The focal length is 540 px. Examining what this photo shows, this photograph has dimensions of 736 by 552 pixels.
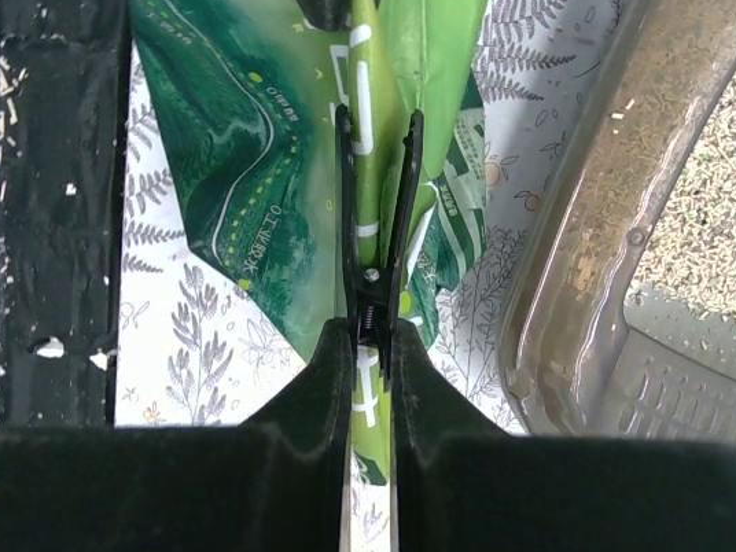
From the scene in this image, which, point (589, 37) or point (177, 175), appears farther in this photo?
point (589, 37)

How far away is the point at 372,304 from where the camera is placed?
139 millimetres

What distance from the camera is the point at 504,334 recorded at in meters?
0.25

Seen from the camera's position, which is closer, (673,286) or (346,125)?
(346,125)

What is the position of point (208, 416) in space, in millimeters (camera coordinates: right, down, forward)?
(-93, 82, 319)

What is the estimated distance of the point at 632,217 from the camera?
20.8 cm

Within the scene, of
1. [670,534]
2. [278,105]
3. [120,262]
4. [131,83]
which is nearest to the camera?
[670,534]

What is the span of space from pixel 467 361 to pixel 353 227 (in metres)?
0.20

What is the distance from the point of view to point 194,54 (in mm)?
189

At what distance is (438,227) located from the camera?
0.22 metres

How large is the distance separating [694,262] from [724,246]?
0.68 inches

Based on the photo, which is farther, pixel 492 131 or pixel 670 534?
pixel 492 131

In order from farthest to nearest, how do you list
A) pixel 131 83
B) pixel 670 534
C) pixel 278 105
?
pixel 131 83
pixel 278 105
pixel 670 534

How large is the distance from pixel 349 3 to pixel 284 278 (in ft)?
0.33

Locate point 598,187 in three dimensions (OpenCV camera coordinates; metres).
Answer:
(0.095, -0.037, 0.220)

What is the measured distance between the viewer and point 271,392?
0.32 meters

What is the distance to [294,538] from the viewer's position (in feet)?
0.18

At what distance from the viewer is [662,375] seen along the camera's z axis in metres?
0.24

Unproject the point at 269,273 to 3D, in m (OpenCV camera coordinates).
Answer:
(-0.035, -0.001, 0.194)

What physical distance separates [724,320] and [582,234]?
0.526 feet

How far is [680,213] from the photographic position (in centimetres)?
29.3

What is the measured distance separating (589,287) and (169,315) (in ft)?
0.72

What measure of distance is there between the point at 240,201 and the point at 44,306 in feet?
0.59
